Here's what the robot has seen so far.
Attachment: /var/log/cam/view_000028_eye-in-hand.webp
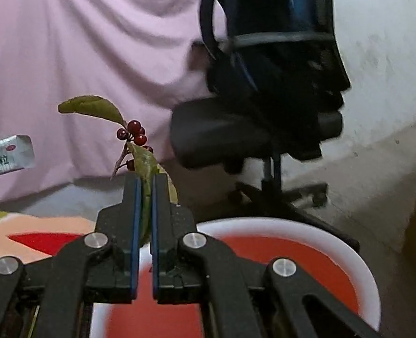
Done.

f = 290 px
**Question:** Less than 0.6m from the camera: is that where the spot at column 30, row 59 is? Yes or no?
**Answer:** No.

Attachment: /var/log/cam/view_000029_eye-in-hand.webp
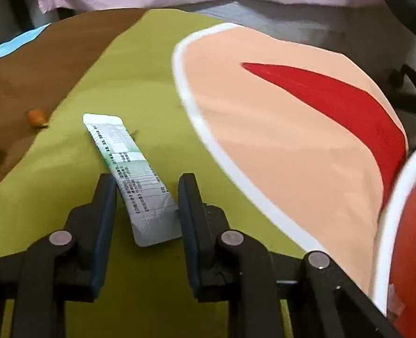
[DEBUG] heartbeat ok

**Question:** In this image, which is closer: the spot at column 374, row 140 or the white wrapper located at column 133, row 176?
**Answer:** The white wrapper located at column 133, row 176.

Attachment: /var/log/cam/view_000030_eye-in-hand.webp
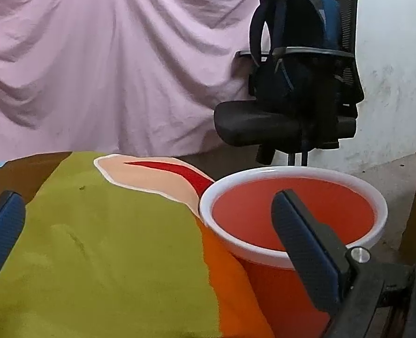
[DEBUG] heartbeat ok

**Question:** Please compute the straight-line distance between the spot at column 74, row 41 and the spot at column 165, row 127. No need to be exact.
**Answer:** 0.54m.

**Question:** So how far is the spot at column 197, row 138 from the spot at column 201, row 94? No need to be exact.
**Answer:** 0.19m.

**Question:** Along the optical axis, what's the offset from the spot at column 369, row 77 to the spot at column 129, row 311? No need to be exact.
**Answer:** -1.26m.

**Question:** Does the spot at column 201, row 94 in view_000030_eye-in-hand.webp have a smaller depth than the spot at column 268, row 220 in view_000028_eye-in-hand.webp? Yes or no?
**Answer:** No.

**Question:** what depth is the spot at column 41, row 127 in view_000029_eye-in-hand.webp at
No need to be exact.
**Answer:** 0.17m.

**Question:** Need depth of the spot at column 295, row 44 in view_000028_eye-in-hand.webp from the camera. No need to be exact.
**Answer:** 0.48m.

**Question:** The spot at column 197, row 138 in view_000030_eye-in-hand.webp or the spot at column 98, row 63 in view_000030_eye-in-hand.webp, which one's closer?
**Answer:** The spot at column 98, row 63 in view_000030_eye-in-hand.webp.

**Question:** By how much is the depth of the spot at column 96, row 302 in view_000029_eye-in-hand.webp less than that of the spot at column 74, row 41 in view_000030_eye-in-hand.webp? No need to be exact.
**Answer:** 0.90m.

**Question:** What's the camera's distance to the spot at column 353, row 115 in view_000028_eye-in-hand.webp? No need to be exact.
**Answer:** 1.40m.

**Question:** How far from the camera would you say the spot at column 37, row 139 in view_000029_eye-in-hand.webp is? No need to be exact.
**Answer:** 0.17m.

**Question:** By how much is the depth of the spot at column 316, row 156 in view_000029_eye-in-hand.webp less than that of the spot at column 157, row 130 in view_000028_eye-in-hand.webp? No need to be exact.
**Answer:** 0.92m.

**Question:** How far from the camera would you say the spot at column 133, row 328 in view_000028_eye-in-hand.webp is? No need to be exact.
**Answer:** 0.26m.

